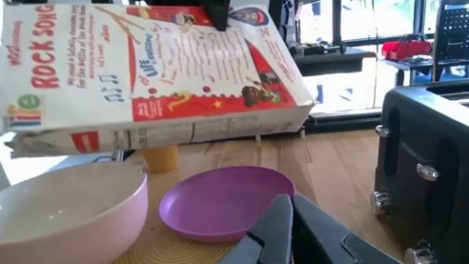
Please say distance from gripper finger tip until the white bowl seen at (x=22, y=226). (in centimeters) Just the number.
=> 41.3
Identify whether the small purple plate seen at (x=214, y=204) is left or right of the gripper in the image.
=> left
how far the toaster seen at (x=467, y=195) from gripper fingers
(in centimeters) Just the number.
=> 18.1
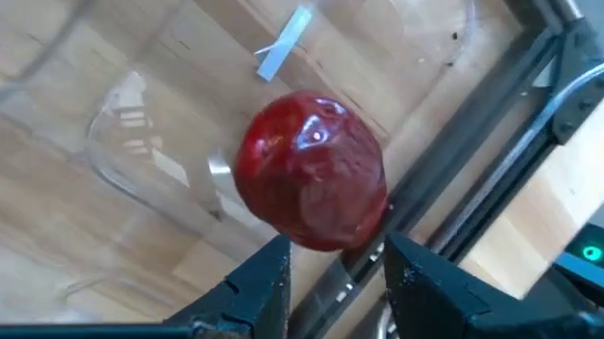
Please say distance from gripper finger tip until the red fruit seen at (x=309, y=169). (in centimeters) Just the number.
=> 5.4
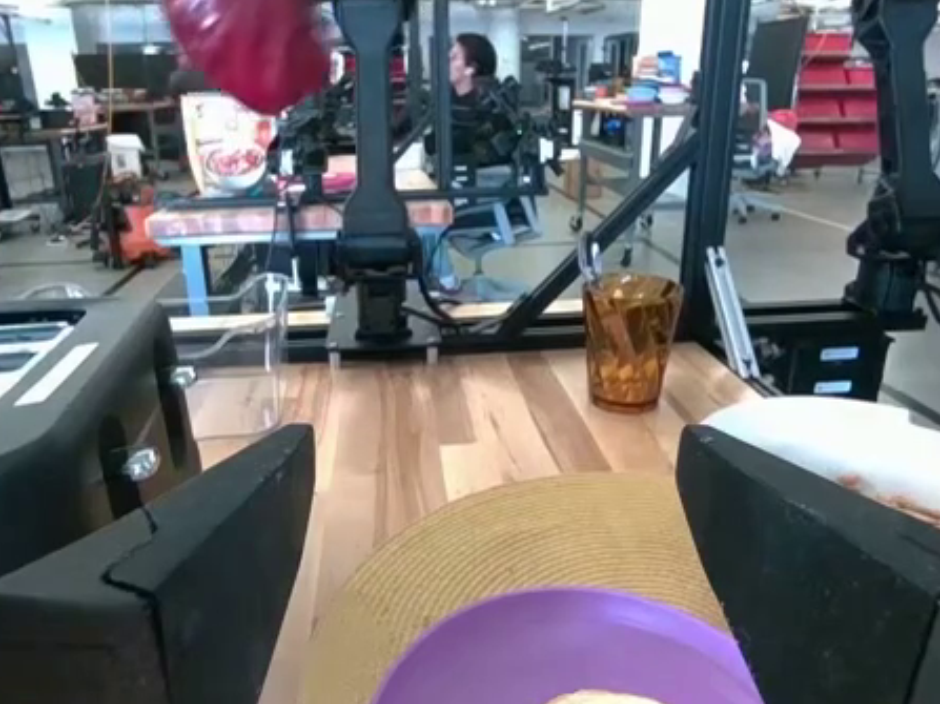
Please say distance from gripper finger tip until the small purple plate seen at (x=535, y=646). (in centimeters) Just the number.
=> 28.4
